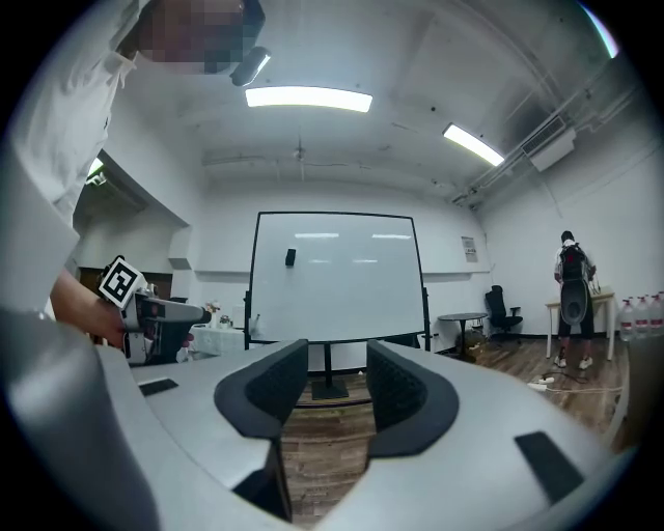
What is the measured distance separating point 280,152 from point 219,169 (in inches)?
45.01

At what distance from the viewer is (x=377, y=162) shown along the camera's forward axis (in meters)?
2.331

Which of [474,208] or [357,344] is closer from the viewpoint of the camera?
[357,344]

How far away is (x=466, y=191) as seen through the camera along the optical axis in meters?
2.569

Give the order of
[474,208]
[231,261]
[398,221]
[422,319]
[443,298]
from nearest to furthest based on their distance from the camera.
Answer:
1. [422,319]
2. [398,221]
3. [231,261]
4. [443,298]
5. [474,208]

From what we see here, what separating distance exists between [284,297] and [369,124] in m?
2.494

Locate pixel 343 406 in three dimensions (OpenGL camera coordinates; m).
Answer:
(0.070, -0.950, -0.844)

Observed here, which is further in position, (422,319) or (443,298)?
(443,298)

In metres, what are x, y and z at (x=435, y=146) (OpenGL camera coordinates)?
(1.694, 1.975, -1.971)

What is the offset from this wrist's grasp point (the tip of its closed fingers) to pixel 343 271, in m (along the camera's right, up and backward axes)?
(0.076, 0.012, -0.934)

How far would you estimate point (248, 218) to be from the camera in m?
2.265

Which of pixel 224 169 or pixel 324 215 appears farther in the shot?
pixel 224 169

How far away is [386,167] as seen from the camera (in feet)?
7.672

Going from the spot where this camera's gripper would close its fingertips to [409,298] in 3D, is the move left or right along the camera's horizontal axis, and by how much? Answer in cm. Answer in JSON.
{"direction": "right", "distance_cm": 55.4}

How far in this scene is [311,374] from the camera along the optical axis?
1874 mm

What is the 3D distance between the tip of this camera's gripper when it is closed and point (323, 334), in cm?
91.1

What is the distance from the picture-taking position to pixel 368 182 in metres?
2.661

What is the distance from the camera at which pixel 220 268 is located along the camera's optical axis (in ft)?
6.721

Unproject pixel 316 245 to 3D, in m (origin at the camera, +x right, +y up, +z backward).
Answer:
(-0.113, 0.135, -1.058)

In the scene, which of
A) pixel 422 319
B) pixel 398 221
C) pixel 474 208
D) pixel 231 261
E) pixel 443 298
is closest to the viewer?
pixel 422 319

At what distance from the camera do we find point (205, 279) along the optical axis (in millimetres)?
2026

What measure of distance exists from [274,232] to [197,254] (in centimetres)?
199.6

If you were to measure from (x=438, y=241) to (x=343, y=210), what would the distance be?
187.5 centimetres

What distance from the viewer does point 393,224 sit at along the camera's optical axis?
118.3 cm

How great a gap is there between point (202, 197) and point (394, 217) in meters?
3.040

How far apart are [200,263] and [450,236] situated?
4527 millimetres

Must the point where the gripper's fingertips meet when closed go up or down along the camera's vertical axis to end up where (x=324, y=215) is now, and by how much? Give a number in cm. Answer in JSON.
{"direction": "up", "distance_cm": 41.9}
